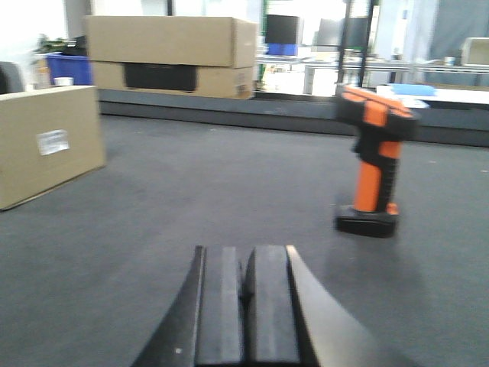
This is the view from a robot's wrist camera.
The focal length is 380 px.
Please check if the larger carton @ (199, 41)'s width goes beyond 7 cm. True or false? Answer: true
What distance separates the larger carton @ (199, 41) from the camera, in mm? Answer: 1098 mm
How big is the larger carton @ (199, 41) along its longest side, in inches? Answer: 20.7 in
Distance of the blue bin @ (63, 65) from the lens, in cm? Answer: 193.8 cm
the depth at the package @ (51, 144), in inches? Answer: 24.3 in
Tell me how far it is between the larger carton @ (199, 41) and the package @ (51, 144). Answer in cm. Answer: 61.4 cm
